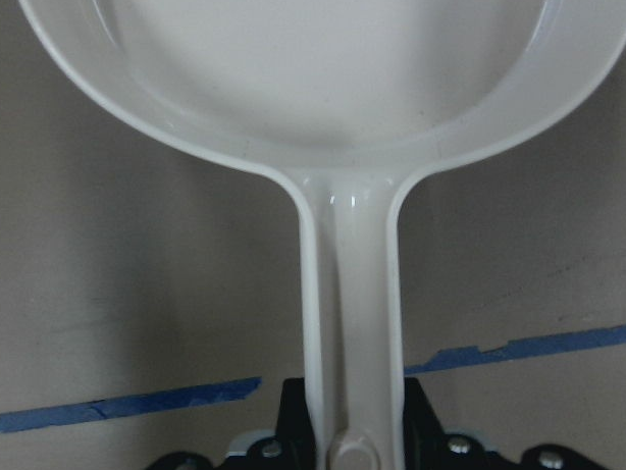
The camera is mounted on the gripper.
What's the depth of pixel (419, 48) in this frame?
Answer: It's about 0.212 m away.
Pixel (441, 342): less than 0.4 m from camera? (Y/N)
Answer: Y.
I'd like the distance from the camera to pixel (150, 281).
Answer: 0.226 m.
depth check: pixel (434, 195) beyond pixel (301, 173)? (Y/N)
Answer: Y.
